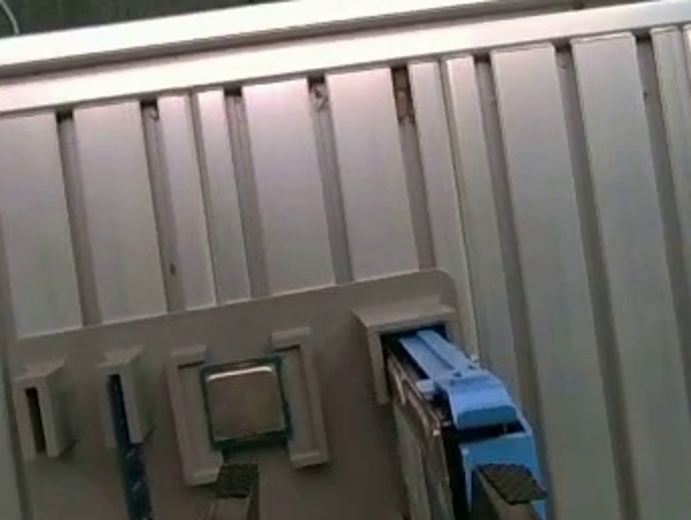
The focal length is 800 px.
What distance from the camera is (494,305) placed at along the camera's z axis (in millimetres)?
386

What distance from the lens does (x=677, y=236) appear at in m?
0.393

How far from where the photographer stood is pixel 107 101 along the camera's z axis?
14.60 inches

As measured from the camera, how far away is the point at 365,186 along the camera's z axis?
0.379 metres

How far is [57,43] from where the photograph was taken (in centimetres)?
36.3

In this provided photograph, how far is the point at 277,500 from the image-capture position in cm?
37.6

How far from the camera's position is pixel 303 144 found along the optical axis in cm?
37.6

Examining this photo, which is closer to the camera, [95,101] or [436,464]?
[436,464]

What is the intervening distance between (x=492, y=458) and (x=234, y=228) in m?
0.191

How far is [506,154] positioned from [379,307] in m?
0.095

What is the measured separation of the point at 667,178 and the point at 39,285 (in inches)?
12.02

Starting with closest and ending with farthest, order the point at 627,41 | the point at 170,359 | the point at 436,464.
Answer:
the point at 436,464 < the point at 170,359 < the point at 627,41

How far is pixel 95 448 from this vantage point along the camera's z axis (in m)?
0.369

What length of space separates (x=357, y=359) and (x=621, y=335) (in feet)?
0.421

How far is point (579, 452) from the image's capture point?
39.3 centimetres

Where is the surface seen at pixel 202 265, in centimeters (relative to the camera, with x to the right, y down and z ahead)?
(-6.7, 0.2, 37.7)

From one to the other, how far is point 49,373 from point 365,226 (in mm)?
156

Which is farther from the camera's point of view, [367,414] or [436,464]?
[367,414]

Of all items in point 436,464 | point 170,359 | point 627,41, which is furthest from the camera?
point 627,41

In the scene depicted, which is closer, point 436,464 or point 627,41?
point 436,464

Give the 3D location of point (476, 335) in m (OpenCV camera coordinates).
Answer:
(0.062, 0.035, 0.387)

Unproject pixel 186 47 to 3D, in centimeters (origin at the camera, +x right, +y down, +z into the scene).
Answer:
(-7.6, -10.1, 37.2)

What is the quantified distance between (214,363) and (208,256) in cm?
5.0
